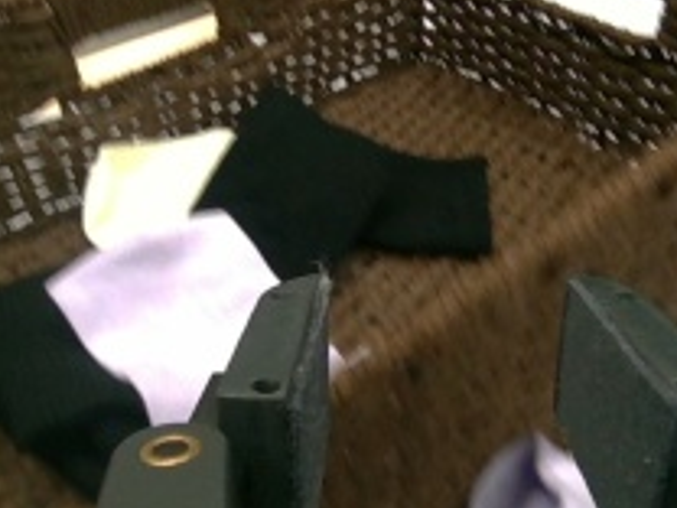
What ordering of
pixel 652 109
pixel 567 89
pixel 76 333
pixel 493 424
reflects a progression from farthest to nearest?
1. pixel 567 89
2. pixel 652 109
3. pixel 76 333
4. pixel 493 424

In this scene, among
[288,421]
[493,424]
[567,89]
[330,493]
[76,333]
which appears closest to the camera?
[288,421]

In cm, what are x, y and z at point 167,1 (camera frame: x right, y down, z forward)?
(-8.2, -12.2, 35.3)

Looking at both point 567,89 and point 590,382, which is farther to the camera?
point 567,89

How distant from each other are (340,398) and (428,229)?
0.663 feet

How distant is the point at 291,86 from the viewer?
0.420m

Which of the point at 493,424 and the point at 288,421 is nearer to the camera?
the point at 288,421

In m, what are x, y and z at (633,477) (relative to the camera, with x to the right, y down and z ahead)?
(0.034, 0.026, 0.079)

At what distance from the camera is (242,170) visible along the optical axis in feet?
1.112

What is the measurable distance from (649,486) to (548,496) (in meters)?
0.147

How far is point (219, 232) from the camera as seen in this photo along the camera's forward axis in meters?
0.313

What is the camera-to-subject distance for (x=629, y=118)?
375mm

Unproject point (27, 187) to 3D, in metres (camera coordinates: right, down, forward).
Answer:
(-0.148, -0.031, 0.347)

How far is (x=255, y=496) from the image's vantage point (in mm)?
75

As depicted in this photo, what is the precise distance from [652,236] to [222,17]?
25.3 centimetres

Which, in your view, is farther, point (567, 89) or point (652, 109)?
point (567, 89)

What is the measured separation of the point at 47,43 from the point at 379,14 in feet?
0.655

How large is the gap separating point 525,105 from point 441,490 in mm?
286

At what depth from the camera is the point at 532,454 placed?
217 mm

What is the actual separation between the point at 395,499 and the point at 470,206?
18.9 centimetres

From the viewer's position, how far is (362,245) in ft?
1.117

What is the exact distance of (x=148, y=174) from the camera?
0.356 meters

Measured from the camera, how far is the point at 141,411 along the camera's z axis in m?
0.251
